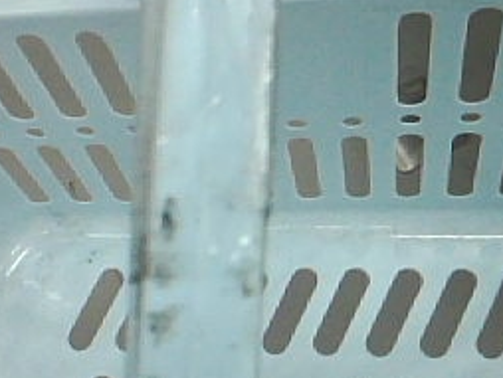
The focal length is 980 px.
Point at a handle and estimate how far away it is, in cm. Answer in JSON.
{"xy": [204, 88], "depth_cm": 9.8}
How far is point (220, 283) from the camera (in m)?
0.093
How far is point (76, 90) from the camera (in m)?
0.289
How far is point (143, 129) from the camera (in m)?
0.098
